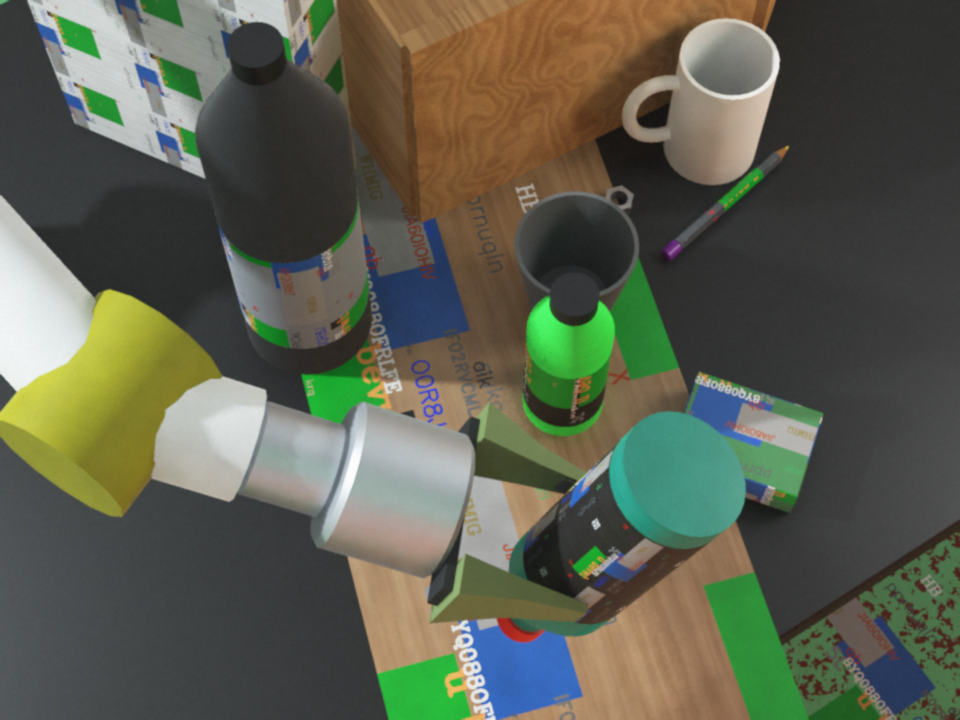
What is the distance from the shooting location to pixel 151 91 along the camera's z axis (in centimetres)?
110.3

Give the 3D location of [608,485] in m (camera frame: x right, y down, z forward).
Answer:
(0.061, 0.060, 0.767)

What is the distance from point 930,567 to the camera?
79.22 inches

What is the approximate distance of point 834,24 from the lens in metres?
1.246

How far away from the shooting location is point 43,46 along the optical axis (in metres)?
1.235

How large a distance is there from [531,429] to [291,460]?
33.5 cm

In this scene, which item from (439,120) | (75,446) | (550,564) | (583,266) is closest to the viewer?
(75,446)

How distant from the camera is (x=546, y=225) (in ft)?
3.616

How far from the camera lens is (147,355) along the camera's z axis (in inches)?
29.91

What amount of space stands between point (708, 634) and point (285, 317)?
339mm

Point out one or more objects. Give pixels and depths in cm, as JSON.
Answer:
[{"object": "pencil", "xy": [722, 205], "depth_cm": 116.2}, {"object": "bottle", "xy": [286, 205], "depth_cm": 91.5}]

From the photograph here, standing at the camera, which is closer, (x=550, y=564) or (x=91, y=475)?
(x=91, y=475)

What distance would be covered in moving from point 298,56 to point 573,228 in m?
0.235

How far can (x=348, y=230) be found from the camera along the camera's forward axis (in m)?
0.983

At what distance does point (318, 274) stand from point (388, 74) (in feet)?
0.480

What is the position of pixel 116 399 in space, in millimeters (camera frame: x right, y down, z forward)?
(-169, 18, 750)

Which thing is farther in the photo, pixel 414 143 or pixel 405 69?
pixel 414 143

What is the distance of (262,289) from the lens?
1.009 metres
